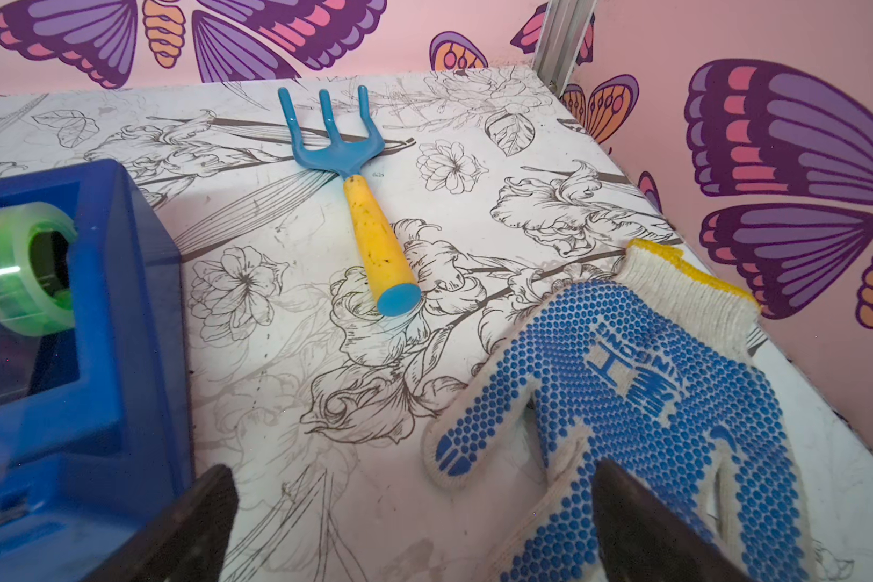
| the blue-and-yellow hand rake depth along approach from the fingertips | 0.160 metres |
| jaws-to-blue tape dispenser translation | left by 0.132 metres, up by 0.017 metres and forward by 0.048 metres |
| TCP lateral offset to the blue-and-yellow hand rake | left by 0.034 metres |
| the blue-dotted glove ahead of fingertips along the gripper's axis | 0.068 metres |
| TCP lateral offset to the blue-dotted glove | right by 0.118 metres |
